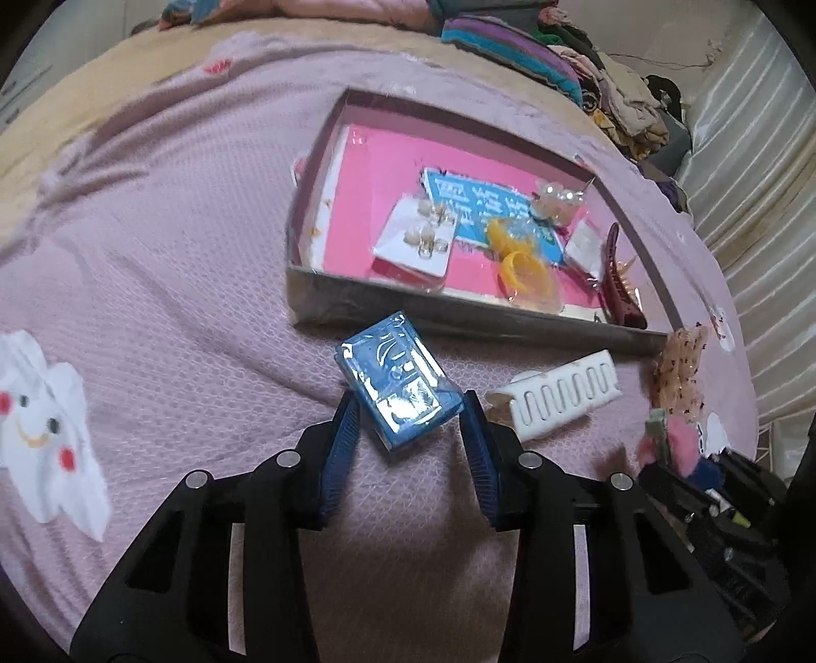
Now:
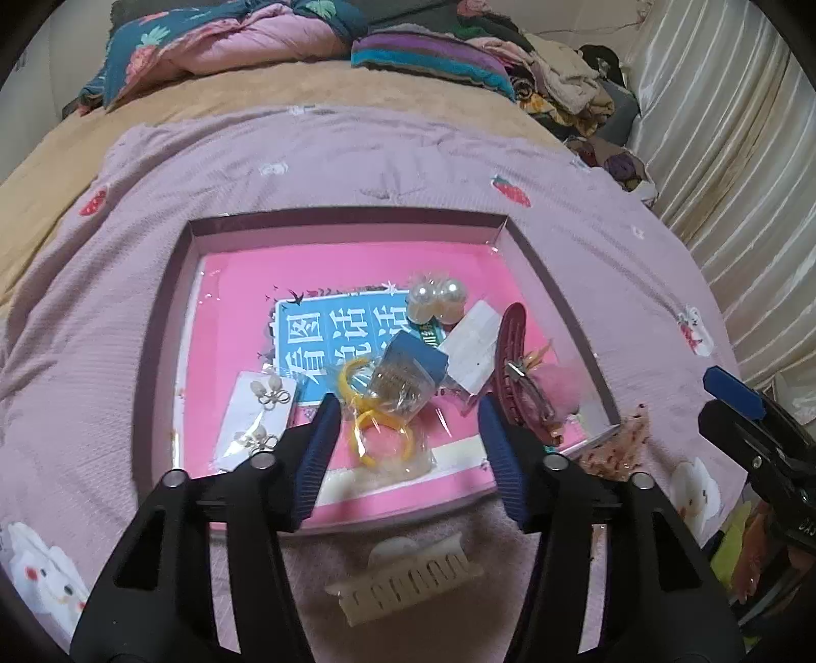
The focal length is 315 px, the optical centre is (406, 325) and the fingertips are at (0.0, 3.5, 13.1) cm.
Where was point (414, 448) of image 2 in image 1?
[553, 290]
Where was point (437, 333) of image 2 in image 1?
[550, 231]
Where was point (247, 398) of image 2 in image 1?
[413, 212]
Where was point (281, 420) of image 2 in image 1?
[447, 236]
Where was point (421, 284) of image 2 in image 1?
[546, 187]
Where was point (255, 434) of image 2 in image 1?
[424, 236]
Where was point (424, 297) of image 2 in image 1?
[549, 195]
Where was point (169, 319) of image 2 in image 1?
[326, 148]
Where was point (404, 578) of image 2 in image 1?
[569, 382]
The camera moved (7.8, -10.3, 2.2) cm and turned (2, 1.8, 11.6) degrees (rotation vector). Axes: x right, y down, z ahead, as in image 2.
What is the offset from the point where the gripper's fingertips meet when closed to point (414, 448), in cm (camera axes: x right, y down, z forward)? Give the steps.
Match in image 1: (553, 290)
Lens distortion: small
With the camera's turn undone = (553, 290) rotated by (-2, -1.8, -11.6) degrees = (532, 274)
Parallax in y = 274 - 448 = -174 px
Pixels from centre = 274 - 325 = -51 px
Depth = (focal length * move down - pixels from centre * move ahead) / parallax = (315 * (-10.3) - (-51) * 2.2) / (-174) = (-3244.5 - (-112.2)) / (-174) = -3132.3 / (-174) = 18.0 cm
Right of the camera ~ 0.4 cm
Down from the camera ~ 7.4 cm
Offset = (right, down, depth) - fingertips = (0.4, 7.4, 18.0) - (0.0, 3.5, 13.1) = (0.4, 3.9, 4.9) cm
Would the fingertips close on that exact spot? no
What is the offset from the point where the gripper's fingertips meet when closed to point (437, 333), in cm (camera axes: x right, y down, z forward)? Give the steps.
Match in image 1: (550, 231)
Lens distortion: too large to triangulate
Estimated depth ~ 23.0 cm
Right of the camera = (x - centre x) * depth / focal length = (437 - 406) * 23.0 / 315 = 2.3 cm
Down from the camera = (y - centre y) * depth / focal length = (333 - 325) * 23.0 / 315 = 0.6 cm
Offset = (right, down, depth) - fingertips = (2.3, 0.6, 23.0) - (0.0, 3.5, 13.1) = (2.3, -2.9, 9.9) cm
Would the fingertips close on that exact spot? no
